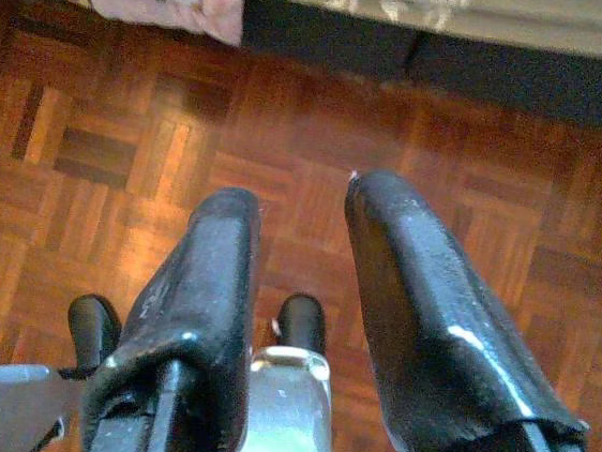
the spot at x=337, y=169 camera range - 69.1 cm
measured depth of the spot at x=200, y=171 - 68.9 cm
est. distance the spot at x=13, y=134 to the spot at x=200, y=171 - 31.9 cm
camera depth of the spot at x=536, y=295 - 69.2 cm
lens-to-spot at x=259, y=76 distance - 69.2 cm
the spot at x=13, y=134 distance to camera - 69.2 cm
